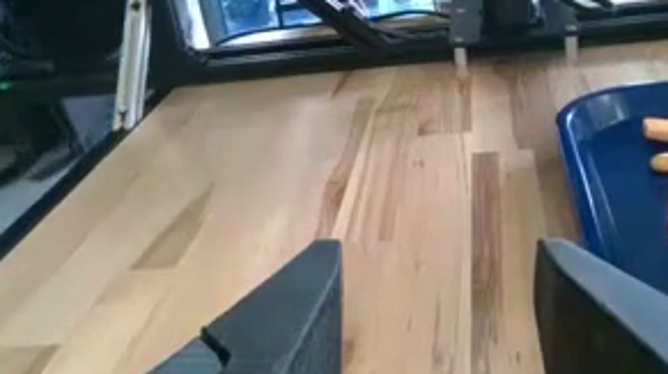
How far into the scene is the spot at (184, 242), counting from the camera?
About 19.8 in
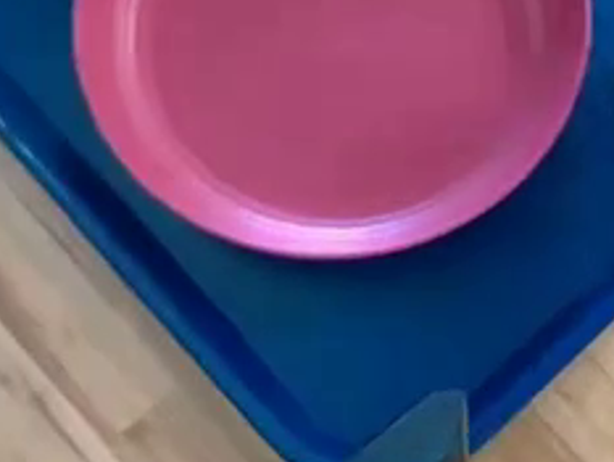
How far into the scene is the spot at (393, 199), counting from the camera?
About 16.8 in
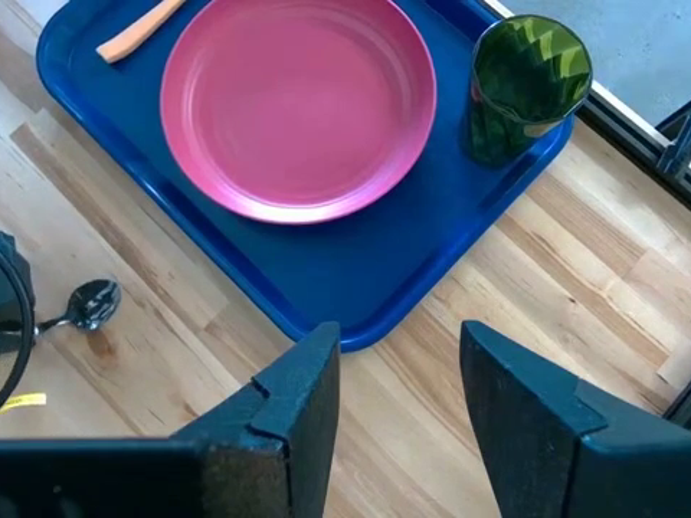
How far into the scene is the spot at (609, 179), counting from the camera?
About 17.3 in
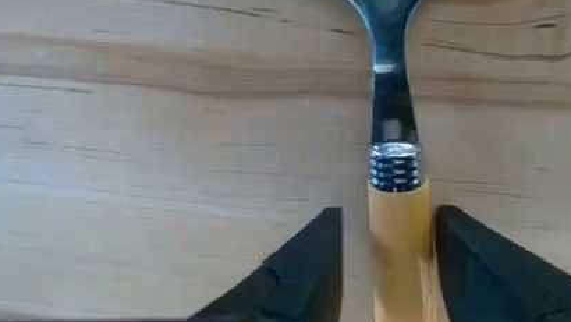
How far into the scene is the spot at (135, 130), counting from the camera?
About 4.7 in
